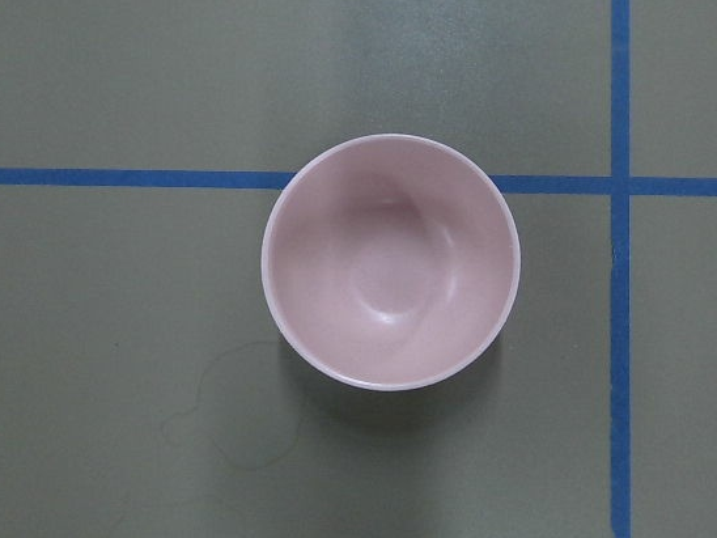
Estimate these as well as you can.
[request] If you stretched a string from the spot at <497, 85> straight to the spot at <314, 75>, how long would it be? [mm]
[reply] 107 millimeters
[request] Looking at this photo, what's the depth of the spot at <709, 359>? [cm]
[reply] 31.9 centimeters
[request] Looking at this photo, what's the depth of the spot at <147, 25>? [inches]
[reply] 14.6 inches
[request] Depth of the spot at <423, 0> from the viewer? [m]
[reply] 0.355 meters
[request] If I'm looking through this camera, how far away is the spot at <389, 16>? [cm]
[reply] 35.6 centimeters
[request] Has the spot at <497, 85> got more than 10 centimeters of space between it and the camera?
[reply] yes
